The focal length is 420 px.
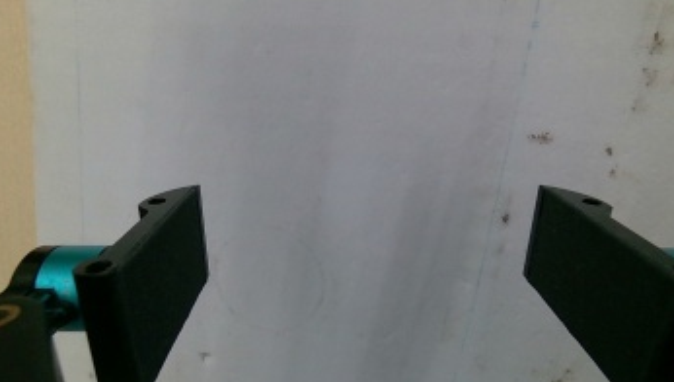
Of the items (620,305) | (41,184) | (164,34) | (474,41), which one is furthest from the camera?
(41,184)

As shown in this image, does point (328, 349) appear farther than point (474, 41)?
Yes

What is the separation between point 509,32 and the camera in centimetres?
14.8

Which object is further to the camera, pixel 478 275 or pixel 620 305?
pixel 478 275

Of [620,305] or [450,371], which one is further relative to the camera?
[450,371]

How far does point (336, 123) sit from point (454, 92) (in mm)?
45

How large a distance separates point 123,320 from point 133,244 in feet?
0.045

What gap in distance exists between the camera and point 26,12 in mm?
181

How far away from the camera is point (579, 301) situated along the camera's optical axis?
0.088 meters

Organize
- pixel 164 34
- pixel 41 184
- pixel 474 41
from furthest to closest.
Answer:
pixel 41 184 > pixel 164 34 > pixel 474 41

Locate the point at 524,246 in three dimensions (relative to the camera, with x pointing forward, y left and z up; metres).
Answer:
(0.162, -0.072, -0.021)

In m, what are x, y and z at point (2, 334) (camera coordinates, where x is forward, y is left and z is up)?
(0.059, 0.048, -0.021)

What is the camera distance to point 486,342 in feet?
0.564

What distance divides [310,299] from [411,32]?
11.4 centimetres

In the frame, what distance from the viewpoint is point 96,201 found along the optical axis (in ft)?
0.634

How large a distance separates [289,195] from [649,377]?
0.427 ft

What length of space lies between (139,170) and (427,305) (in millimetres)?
137

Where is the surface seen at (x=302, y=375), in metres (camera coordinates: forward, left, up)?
(0.191, 0.016, -0.084)

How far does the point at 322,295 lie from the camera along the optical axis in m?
0.181

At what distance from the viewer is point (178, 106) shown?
0.176 m

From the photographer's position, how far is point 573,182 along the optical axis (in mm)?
154

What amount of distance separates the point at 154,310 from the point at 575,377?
0.545 ft

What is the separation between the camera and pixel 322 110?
0.542 feet
